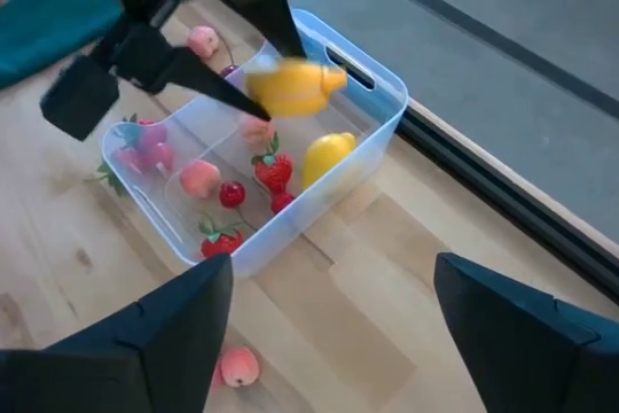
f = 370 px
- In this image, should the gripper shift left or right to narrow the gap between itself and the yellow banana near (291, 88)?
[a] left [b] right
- [a]
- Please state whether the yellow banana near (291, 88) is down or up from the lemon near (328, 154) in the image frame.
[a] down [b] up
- [b]
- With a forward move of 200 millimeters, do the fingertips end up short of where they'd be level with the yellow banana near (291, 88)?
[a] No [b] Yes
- [a]
